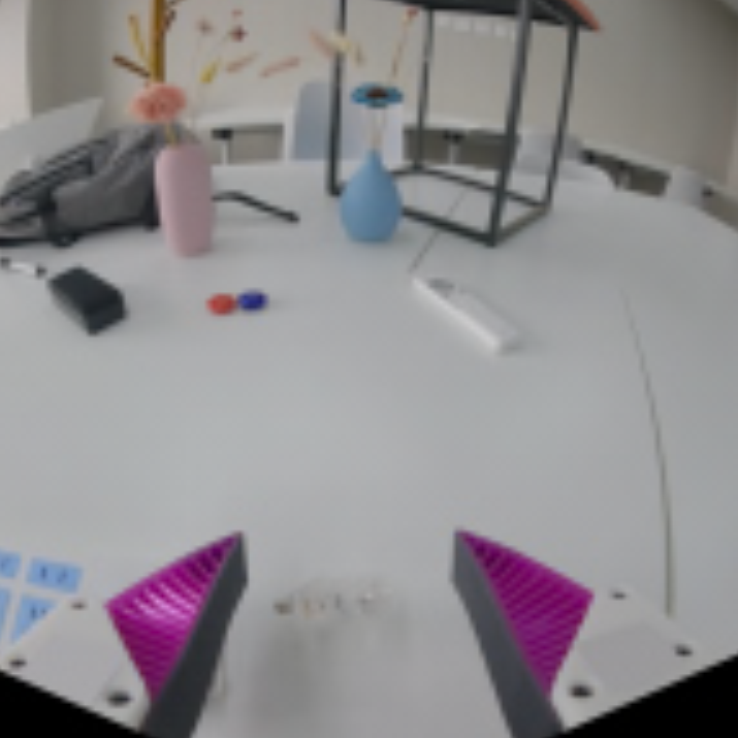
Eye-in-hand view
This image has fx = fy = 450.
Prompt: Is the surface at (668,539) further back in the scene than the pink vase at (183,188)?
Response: no

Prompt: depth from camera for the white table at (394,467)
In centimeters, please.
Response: 31.7

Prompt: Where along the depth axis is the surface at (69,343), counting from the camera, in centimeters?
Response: 40.5

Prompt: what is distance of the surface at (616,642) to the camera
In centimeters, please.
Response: 7.5

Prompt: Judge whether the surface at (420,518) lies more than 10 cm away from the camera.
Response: yes

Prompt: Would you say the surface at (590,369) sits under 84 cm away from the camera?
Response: yes

